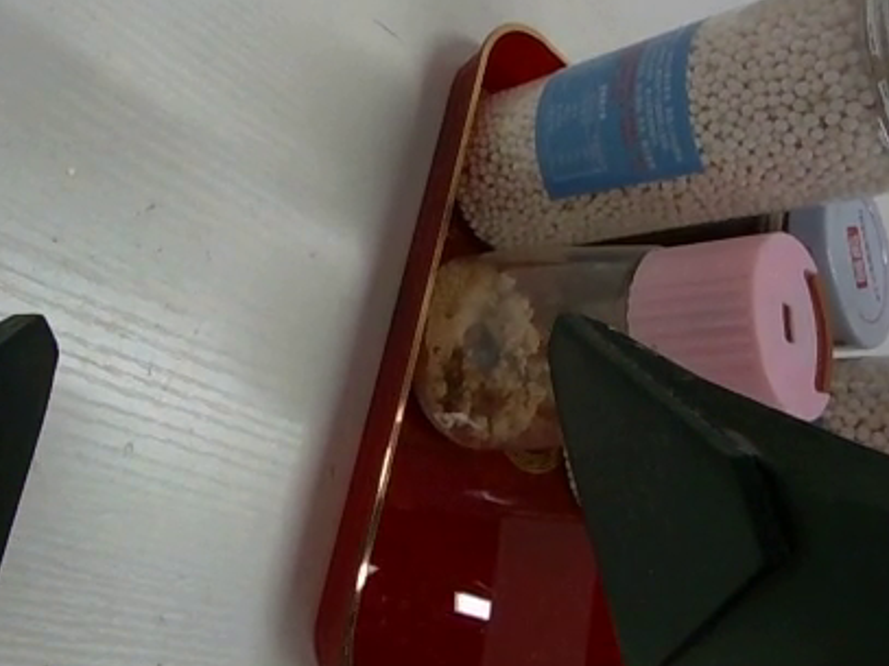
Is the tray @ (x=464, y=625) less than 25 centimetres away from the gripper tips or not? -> Yes
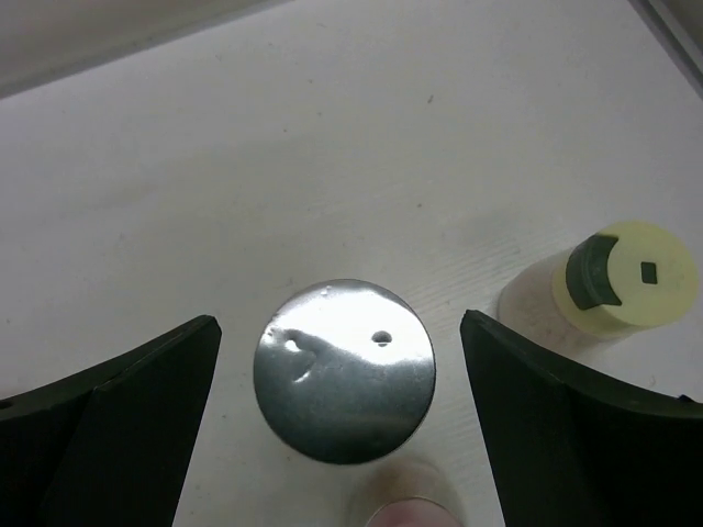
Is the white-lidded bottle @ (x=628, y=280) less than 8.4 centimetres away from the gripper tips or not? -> No
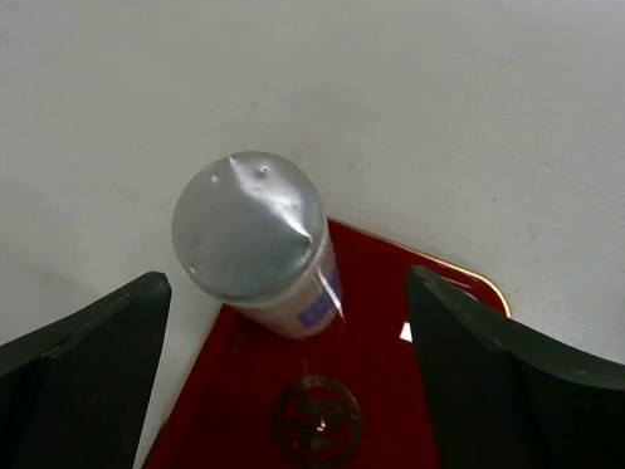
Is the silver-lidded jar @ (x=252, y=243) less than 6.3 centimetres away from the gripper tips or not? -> Yes
